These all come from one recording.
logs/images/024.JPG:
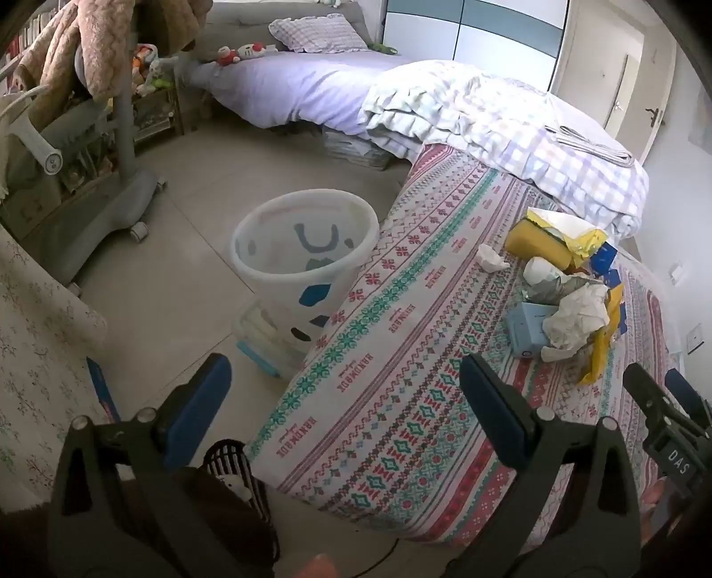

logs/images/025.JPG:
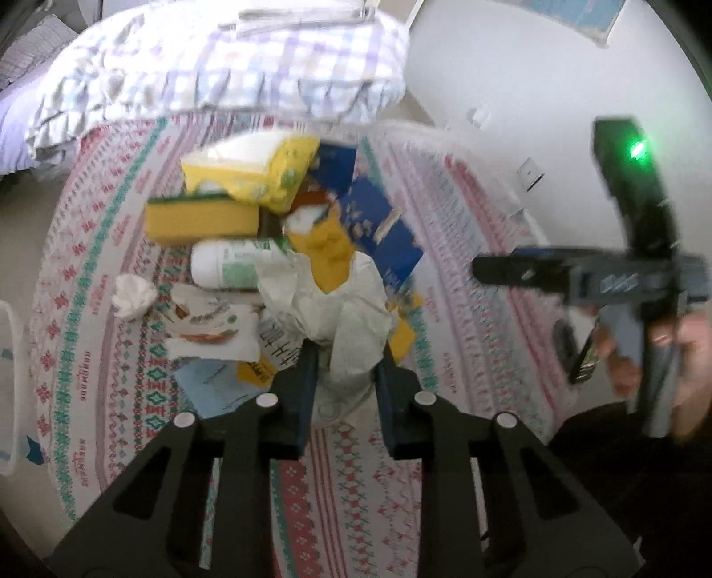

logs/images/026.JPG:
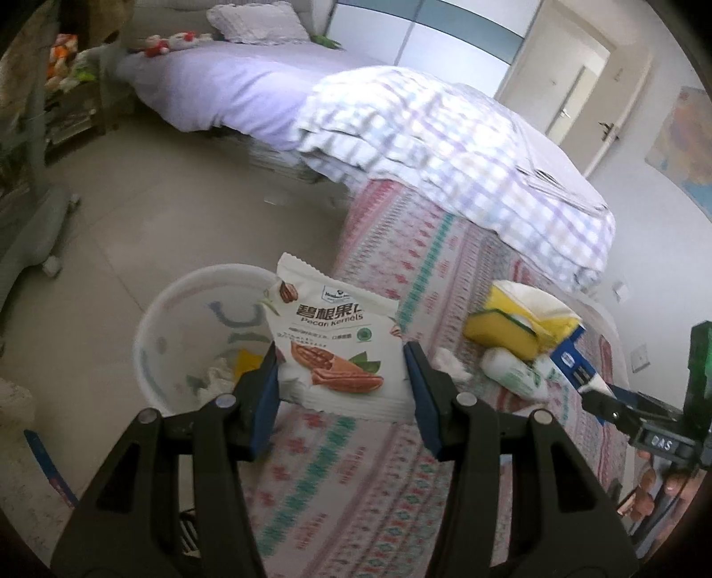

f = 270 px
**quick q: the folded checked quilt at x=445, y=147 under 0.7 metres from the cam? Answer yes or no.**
yes

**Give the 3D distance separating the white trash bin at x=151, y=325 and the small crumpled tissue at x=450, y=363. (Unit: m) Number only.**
0.311

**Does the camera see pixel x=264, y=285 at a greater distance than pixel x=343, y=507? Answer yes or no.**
yes

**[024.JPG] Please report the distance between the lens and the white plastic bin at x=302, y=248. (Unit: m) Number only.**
0.448

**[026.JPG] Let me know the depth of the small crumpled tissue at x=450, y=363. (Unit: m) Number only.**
0.259

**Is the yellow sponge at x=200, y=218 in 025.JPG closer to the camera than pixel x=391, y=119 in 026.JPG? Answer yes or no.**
yes

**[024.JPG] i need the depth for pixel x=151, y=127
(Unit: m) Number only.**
1.048

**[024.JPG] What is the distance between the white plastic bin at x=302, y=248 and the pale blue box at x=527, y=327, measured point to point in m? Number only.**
0.349

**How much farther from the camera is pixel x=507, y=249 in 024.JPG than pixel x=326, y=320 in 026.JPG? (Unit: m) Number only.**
0.201

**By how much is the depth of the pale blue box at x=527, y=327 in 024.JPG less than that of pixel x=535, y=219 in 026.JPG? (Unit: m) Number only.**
0.162

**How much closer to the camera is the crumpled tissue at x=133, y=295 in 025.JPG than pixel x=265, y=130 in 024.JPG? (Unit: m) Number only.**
1.051

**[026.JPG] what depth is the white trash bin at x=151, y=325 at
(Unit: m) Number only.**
0.230

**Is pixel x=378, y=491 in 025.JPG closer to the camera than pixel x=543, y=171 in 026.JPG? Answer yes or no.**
yes

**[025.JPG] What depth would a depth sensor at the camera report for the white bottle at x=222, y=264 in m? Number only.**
0.180

